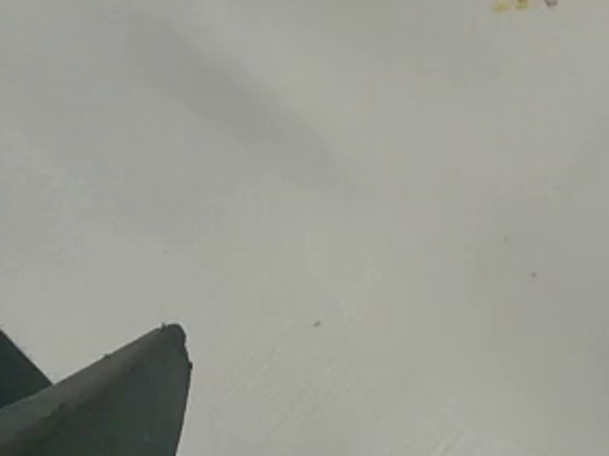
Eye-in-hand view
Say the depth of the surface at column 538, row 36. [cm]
about 49.4 centimeters
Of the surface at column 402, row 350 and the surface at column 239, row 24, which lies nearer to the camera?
the surface at column 402, row 350
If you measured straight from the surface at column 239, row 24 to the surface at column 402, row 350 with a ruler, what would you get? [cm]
about 24.5 centimeters
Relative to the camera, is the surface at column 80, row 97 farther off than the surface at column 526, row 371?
yes
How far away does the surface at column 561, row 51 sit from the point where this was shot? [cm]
about 48.7 centimeters
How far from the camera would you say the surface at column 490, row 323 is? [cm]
about 43.5 centimeters
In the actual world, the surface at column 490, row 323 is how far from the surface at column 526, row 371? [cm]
about 3.3 centimeters
